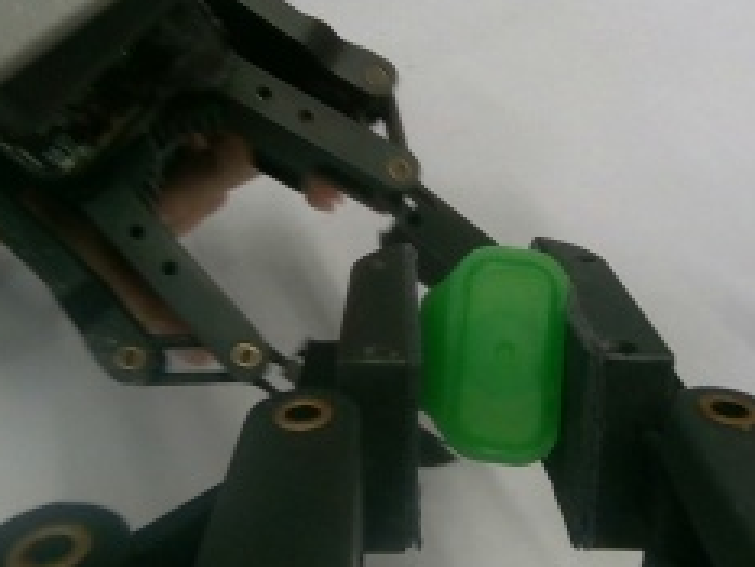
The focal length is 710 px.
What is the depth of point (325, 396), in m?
0.074
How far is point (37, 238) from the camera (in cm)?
13.8
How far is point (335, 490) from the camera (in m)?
0.060
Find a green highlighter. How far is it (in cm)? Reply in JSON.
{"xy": [494, 306], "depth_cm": 8.8}
